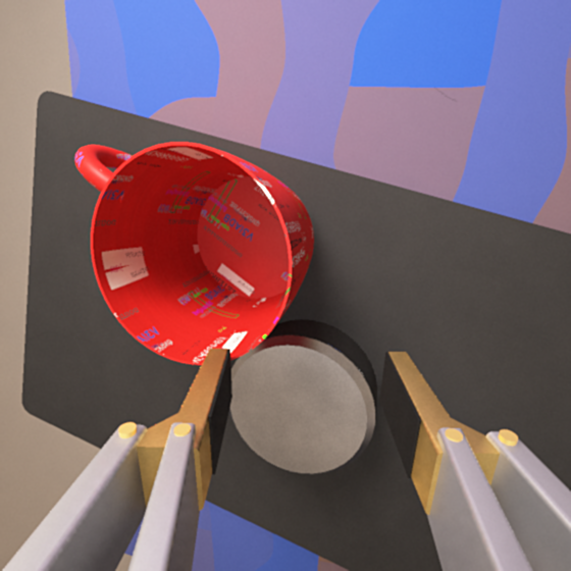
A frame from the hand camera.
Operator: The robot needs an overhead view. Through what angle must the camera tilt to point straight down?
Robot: roughly 21 degrees
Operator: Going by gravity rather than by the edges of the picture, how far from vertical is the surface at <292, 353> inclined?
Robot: roughly 90 degrees
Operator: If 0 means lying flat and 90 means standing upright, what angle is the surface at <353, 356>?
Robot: roughly 89 degrees
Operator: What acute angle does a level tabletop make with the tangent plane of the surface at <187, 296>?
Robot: roughly 83 degrees
